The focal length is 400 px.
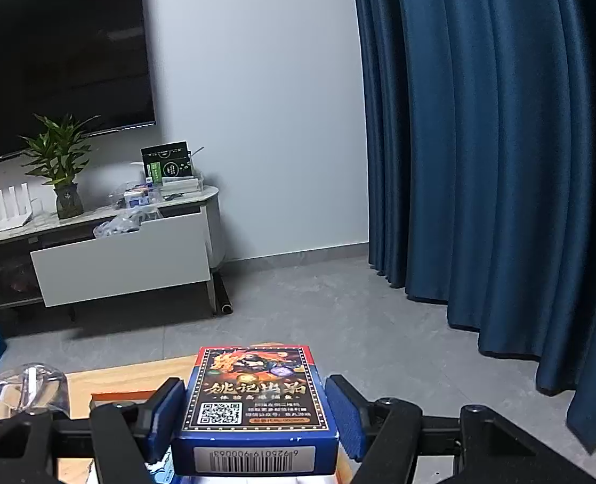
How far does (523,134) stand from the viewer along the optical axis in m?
0.896

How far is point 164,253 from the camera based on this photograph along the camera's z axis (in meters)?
1.262

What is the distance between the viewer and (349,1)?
1.609 m

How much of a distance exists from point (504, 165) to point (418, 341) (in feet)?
2.029

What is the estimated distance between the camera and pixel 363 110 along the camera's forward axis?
177.0 centimetres

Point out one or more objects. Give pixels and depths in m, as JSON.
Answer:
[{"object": "potted plant", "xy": [61, 167], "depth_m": 1.290}]

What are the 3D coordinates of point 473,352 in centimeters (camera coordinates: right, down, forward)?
(56.8, 33.2, 114.7)

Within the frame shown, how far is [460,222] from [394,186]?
0.389 meters

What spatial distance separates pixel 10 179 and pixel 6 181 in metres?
0.025

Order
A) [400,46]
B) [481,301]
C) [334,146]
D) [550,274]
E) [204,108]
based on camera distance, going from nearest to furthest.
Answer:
[550,274], [481,301], [400,46], [204,108], [334,146]

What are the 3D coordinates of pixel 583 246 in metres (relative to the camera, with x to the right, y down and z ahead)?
(0.680, -0.013, 0.765)

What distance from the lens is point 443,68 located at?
3.979 ft

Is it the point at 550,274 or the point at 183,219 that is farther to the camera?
the point at 183,219

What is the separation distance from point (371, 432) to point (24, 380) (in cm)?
15.0

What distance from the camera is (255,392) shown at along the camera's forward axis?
129 mm

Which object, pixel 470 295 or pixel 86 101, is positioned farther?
pixel 86 101

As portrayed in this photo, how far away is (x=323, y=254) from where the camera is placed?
1943 millimetres

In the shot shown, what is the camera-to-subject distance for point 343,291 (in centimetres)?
163.9
